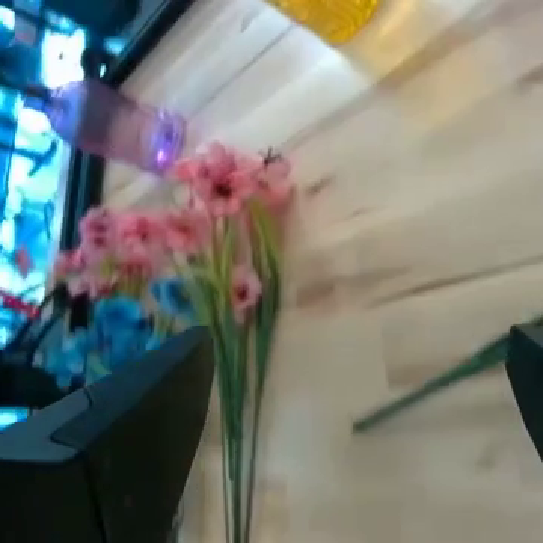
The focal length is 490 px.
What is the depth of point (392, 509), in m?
0.233
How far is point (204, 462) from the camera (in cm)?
35.4
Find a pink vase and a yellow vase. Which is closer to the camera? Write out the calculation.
Pink vase: at (119, 128), depth ≈ 43.2 cm
Yellow vase: at (337, 27), depth ≈ 30.7 cm
Depths: 30.7 < 43.2
Closer to the camera: yellow vase
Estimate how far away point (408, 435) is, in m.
0.234
